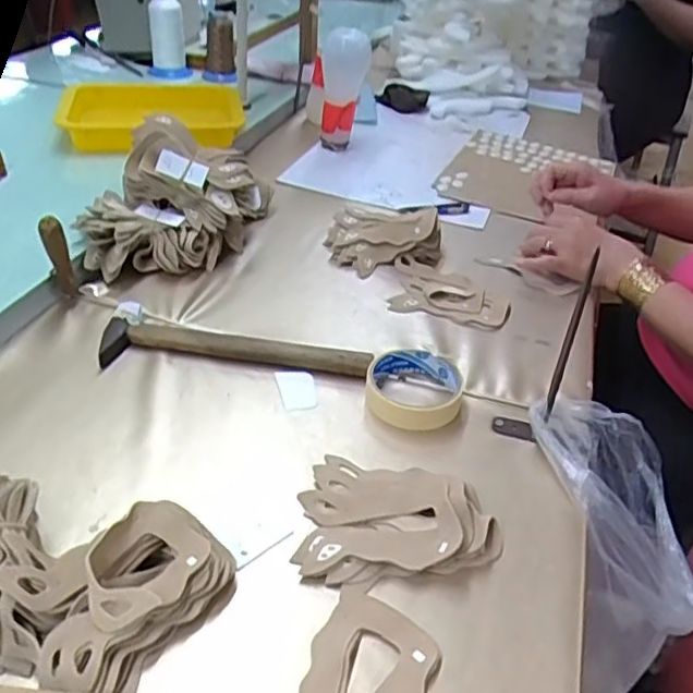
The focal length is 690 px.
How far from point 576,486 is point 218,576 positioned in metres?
0.278

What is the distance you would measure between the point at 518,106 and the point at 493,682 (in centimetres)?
113.5

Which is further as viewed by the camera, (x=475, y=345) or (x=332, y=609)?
(x=475, y=345)

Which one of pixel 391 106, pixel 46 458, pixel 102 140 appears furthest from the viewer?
pixel 391 106

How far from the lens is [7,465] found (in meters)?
0.532

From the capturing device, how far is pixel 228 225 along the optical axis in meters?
0.773

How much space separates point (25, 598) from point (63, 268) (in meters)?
0.360

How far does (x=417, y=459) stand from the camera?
56.1 centimetres

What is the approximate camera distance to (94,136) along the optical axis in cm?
90.7

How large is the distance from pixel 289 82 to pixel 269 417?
804 millimetres

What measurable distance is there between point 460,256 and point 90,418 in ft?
1.574

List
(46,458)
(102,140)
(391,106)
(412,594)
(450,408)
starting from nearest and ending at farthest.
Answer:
(412,594), (46,458), (450,408), (102,140), (391,106)

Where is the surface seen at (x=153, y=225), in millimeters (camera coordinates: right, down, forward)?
(-207, -130, 742)

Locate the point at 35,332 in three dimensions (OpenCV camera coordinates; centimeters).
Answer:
(-29.6, -1.3, 65.9)

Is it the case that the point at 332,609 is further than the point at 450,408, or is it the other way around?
the point at 450,408

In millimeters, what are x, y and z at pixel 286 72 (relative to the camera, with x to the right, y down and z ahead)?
(-107, -483, 1220)

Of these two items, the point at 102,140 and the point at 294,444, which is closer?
the point at 294,444

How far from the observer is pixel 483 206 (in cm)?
96.2

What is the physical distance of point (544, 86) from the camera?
4.991 ft

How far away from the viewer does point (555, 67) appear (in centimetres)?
156.2

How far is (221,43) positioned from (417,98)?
0.356m

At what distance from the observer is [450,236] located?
0.888 metres

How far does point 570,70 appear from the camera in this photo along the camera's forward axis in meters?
1.579
